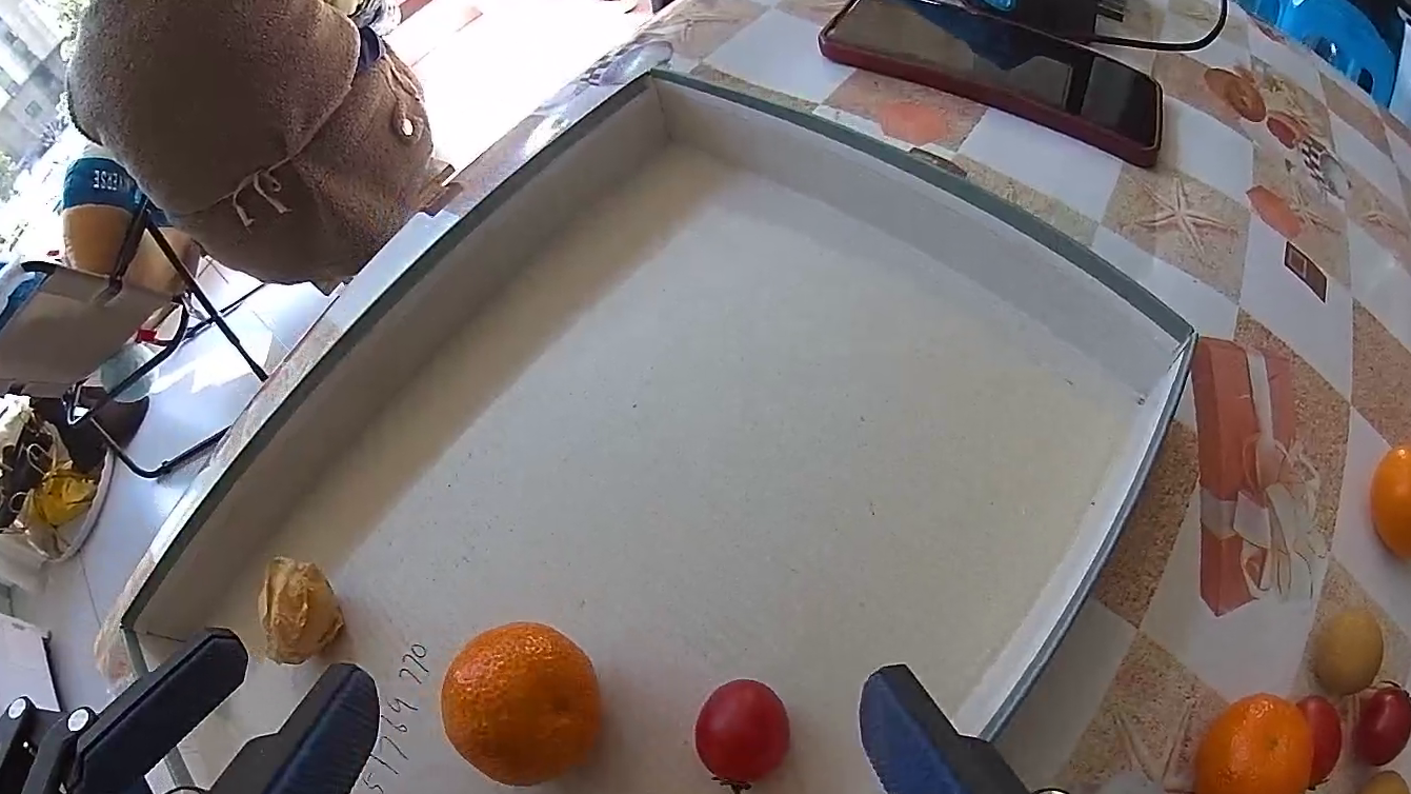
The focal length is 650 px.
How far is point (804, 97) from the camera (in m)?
0.230
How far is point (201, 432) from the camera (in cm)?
110.8
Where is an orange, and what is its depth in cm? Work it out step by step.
Position in the image: (519, 694)
Edges: (442, 723), (597, 685)
Span in pixels = √((597 - 442)² + (723 - 685)²) = 160 px
Actual span ≈ 3.7 cm
Distance = focal length × actual span / span in pixels = 650 × 3.7 / 160 = 15.0 cm
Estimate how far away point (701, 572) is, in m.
0.167
